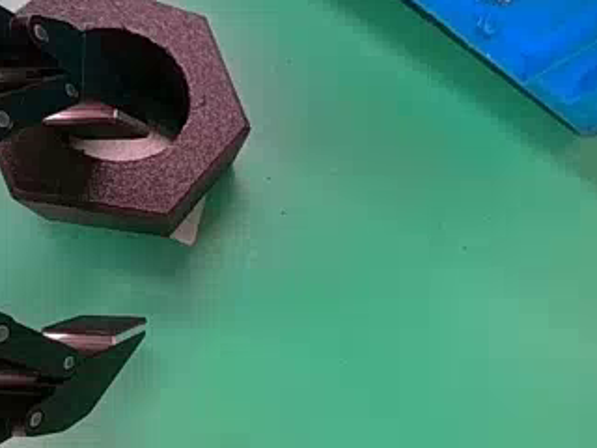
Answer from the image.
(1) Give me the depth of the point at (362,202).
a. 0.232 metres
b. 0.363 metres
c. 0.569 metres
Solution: a.
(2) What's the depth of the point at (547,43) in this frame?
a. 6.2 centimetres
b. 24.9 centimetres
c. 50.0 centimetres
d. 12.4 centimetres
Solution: b.
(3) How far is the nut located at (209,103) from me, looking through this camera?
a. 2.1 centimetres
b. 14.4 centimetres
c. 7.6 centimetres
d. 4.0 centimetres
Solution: b.
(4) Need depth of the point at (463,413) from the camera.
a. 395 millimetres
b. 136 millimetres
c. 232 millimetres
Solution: c.
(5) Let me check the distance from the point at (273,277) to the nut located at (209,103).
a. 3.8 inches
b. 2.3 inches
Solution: a.
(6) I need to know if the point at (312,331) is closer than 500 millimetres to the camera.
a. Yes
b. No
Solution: a.
